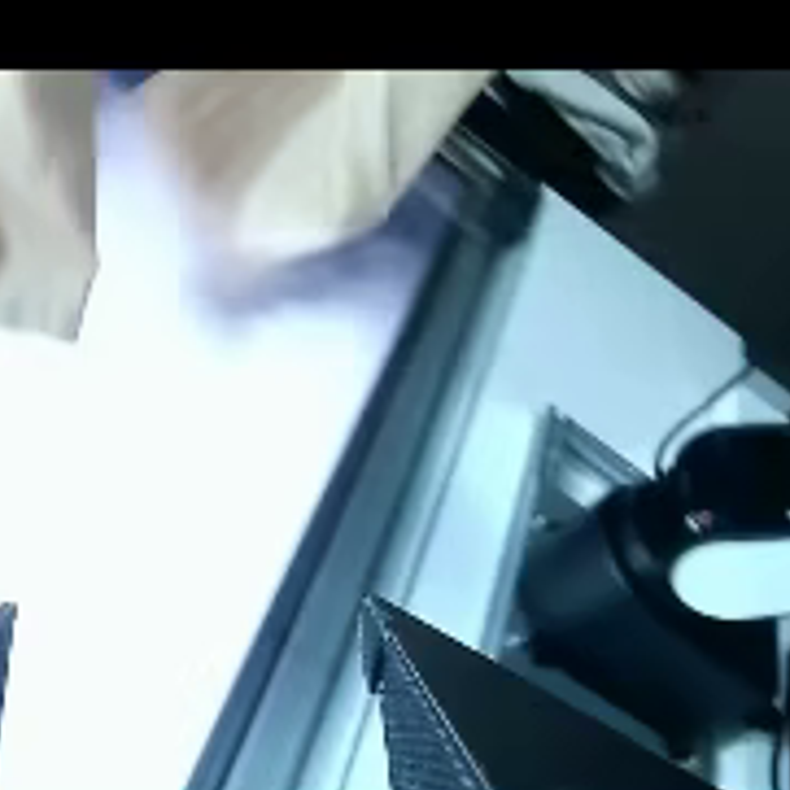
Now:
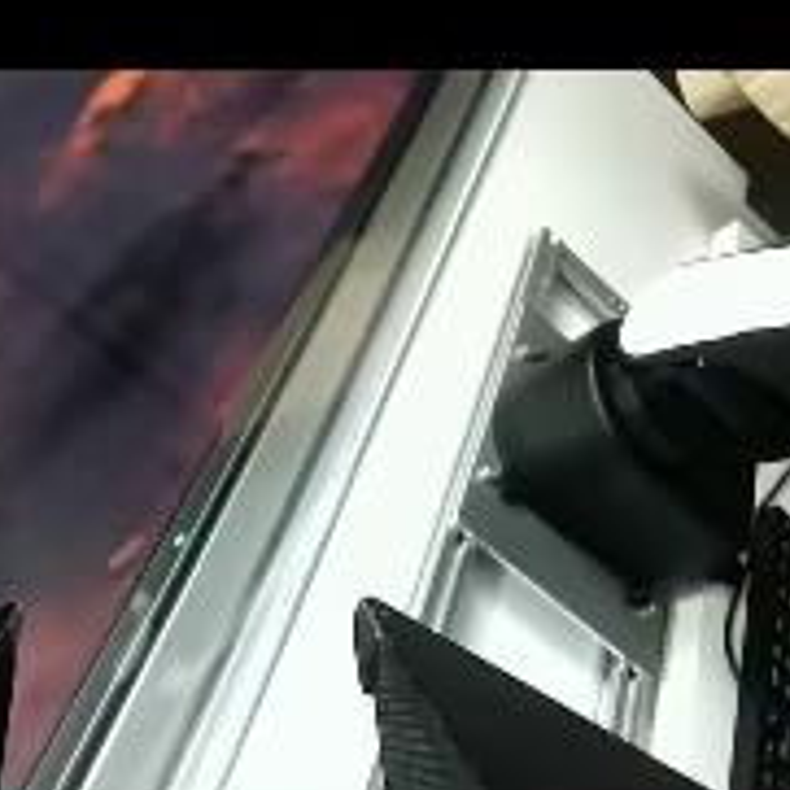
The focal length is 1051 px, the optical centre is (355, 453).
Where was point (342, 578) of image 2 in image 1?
hidden
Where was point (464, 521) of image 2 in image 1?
hidden
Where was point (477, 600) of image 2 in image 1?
hidden
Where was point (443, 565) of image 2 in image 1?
hidden
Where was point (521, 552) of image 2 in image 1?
hidden
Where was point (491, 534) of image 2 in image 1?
hidden
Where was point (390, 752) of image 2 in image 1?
on the gripper
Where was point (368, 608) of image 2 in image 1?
on the gripper
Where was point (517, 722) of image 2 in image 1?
on the gripper
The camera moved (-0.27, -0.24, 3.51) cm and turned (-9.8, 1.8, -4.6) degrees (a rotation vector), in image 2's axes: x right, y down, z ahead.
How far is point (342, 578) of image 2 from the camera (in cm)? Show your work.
Same point in image 1: hidden, so can't triangulate
Depth ≈ 46.7 cm
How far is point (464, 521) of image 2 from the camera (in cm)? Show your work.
Same point in image 1: hidden, so can't triangulate
Depth ≈ 50.3 cm
